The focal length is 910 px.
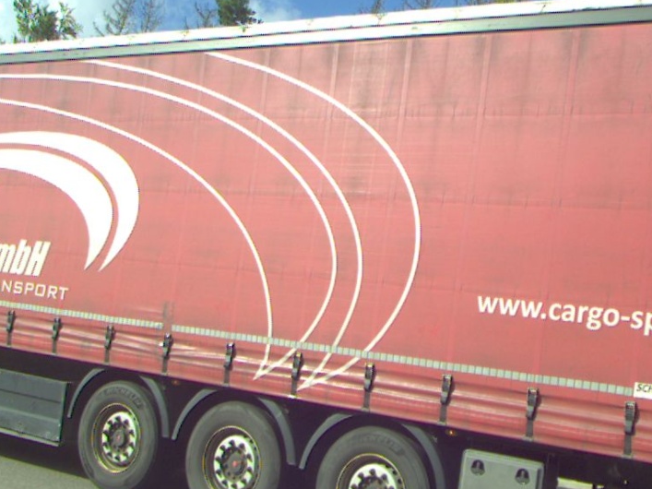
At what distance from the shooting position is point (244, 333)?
7276mm

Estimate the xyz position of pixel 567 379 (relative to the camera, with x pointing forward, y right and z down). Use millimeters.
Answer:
(5824, 1573, 846)

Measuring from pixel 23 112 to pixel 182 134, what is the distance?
2104 millimetres

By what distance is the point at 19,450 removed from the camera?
385 inches

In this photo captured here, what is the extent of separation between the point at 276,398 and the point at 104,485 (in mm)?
1986

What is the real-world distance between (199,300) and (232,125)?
1.42 m

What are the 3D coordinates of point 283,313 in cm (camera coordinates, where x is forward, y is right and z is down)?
(713, -33, 53)

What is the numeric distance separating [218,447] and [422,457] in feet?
5.72

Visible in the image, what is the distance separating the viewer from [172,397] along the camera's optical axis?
7.98m

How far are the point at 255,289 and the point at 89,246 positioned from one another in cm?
193

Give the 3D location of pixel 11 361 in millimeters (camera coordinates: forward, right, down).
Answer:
(9635, -3322, 1203)

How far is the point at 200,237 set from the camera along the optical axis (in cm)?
770

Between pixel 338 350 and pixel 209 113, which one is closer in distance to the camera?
pixel 338 350

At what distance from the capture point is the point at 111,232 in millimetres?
8300

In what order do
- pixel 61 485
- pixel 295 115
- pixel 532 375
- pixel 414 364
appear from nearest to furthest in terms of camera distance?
pixel 532 375 < pixel 414 364 < pixel 295 115 < pixel 61 485

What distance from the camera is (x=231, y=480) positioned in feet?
23.9

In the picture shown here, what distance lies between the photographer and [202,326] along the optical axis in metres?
7.53

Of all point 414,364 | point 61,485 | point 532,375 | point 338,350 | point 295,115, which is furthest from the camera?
point 61,485

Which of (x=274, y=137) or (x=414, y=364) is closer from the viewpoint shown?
(x=414, y=364)

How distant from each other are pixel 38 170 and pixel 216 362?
287cm

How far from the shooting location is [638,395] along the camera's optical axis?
5.57 meters

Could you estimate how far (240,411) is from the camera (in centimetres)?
731

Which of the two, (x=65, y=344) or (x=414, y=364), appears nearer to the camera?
(x=414, y=364)
